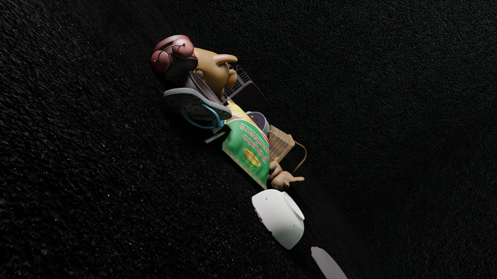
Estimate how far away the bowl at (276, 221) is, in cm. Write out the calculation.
Edges: (258, 192), (297, 243)
Physical span ≈ 15.3 cm
Apparent span = √((297 − 258)² + (243 − 192)²) = 64 px
Focal length ≈ 360 px
Distance from the camera = focal length × physical span / apparent span = 360 × 15.3 / 64 = 86.1 cm
